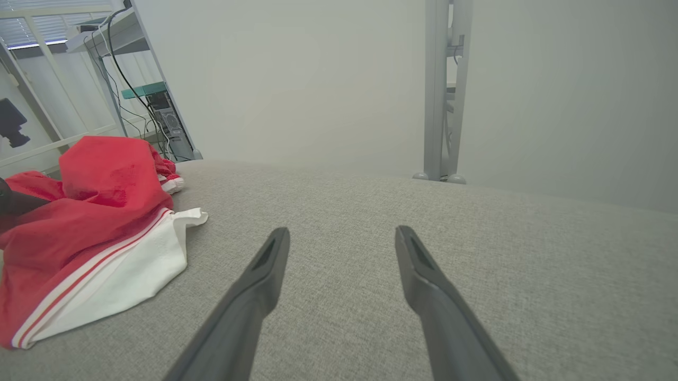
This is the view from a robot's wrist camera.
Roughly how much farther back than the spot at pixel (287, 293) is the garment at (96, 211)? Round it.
6 centimeters.
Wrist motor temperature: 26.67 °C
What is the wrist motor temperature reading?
26.67 °C
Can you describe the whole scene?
Two dark gripper fingers point forward over a wide grey surface that looks woven. A red and white piece of cloth is bunched up on the left, and pale panels with a metal post stand at the back. Cables and some equipment can be seen in the upper left.
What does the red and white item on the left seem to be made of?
Fabric
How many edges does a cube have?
12 edges
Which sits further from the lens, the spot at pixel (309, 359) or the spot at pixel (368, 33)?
The spot at pixel (368, 33).
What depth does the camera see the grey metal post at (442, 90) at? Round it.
49 centimeters.
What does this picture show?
A gripper's two fingers reach over a grey textured surface, with a crumpled red and white cloth lying to the left.
